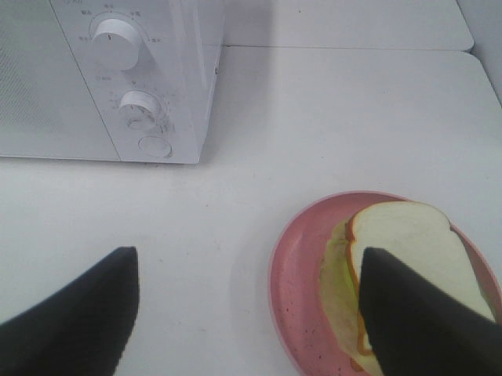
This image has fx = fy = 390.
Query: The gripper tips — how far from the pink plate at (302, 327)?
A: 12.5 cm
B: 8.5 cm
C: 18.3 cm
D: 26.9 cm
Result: D: 26.9 cm
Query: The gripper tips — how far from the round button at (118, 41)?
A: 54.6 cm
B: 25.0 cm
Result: B: 25.0 cm
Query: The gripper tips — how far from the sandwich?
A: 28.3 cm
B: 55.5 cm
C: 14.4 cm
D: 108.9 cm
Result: A: 28.3 cm
